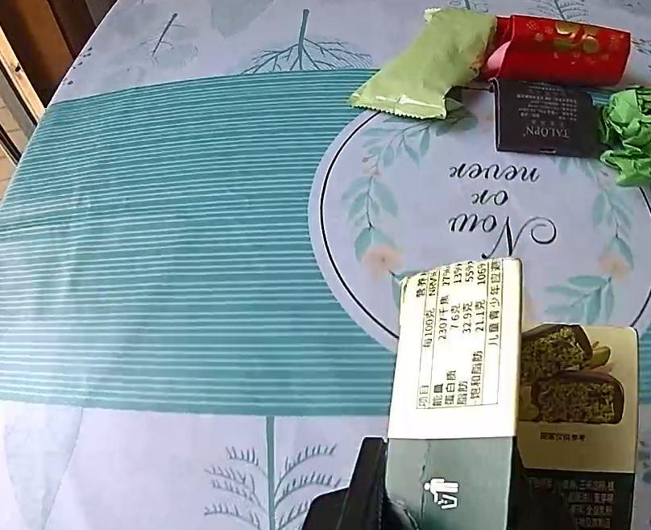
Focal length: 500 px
Which has the larger depth value, the red packet or the spot at 22,509? Reply in plain English.
Answer:
the red packet
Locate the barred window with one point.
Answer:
I can't see the barred window here.
How far off is the spot at 238,326 from whoever took this picture? I need it in inches. Reply in plain English.
Answer:
About 9.1in.
Quick one: depth of the crumpled green paper? I need it in inches. Reply in plain English.
Answer:
Estimated at 9.1in.
